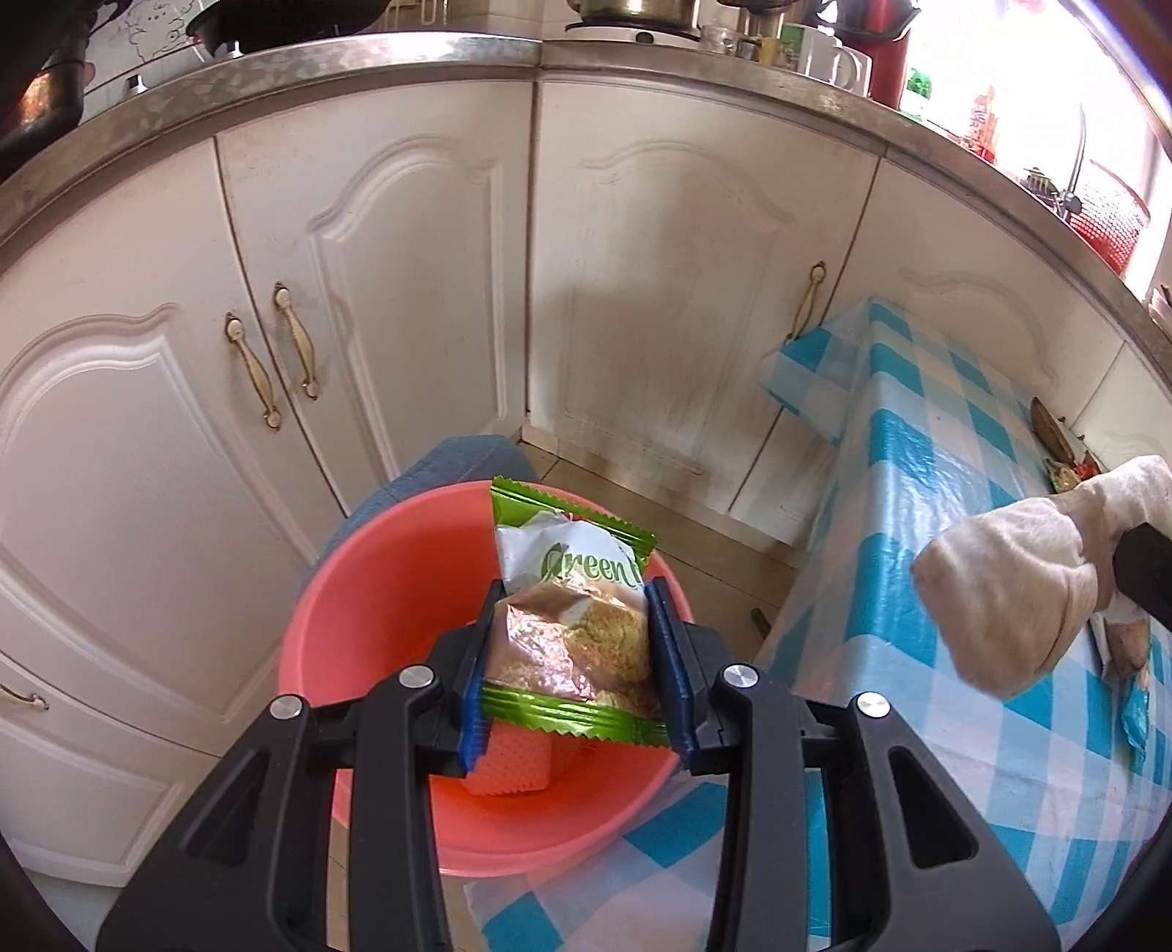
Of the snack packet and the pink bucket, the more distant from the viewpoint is the pink bucket.
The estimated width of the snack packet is 3.5 cm.
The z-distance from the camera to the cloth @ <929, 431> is 23.4 cm.
